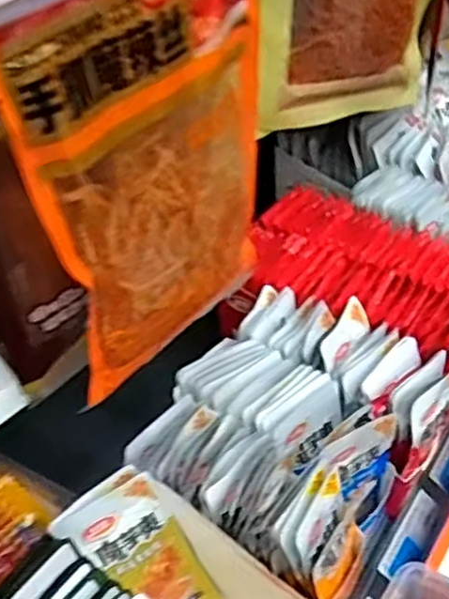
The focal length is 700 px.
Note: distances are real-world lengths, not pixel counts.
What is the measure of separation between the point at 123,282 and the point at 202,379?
214 millimetres

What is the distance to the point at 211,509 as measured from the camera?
45.5cm

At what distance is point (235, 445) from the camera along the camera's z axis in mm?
484

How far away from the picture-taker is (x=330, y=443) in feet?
1.58

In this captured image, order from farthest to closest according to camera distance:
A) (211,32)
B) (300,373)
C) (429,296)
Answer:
(429,296)
(300,373)
(211,32)

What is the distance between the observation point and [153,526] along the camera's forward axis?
0.49 meters

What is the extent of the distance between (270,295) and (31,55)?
0.36 meters

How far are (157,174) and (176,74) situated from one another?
42 millimetres

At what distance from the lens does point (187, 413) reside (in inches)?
20.06

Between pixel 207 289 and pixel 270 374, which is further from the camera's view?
pixel 270 374

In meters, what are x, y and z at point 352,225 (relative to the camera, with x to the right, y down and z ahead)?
(0.121, -0.068, 0.665)

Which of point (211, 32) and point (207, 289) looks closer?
point (211, 32)

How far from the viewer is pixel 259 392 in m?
0.52

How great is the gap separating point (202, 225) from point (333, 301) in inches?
10.28

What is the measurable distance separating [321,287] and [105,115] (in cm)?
34.2

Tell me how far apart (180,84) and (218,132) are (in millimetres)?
39

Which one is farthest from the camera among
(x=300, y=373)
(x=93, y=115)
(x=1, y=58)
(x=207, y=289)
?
(x=300, y=373)

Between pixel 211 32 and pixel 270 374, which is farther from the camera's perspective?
pixel 270 374

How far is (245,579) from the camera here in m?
0.53

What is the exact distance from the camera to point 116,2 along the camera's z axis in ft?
0.93

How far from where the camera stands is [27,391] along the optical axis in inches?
15.37

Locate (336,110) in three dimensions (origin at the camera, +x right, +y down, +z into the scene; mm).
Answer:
(99, -160, 629)

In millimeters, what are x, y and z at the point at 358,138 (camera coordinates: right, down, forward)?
(139, -162, 739)
